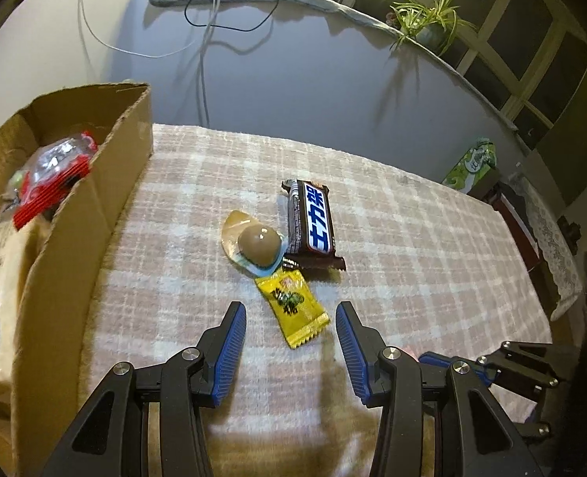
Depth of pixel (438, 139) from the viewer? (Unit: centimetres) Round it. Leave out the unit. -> 69
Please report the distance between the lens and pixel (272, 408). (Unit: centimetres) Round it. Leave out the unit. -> 11
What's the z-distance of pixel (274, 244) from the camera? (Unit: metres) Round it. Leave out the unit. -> 0.15
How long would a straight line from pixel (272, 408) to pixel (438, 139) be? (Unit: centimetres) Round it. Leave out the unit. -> 90
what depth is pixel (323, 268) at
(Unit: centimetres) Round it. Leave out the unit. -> 15
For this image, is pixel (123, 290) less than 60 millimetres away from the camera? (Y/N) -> N
